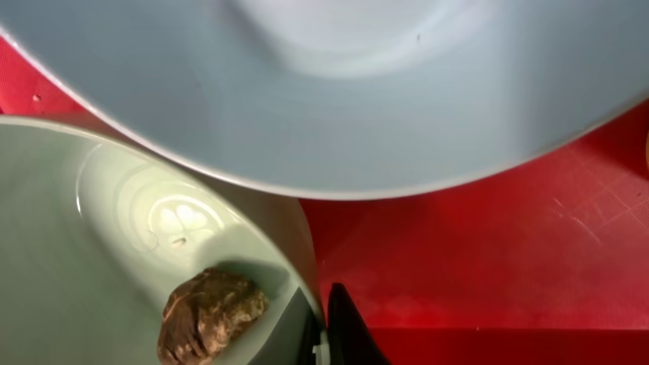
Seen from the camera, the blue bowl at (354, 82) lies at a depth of 9 cm.
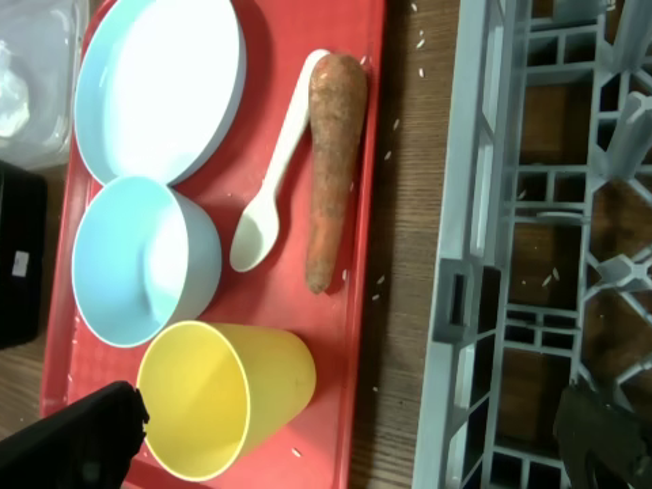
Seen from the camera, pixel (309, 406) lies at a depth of 28 cm.
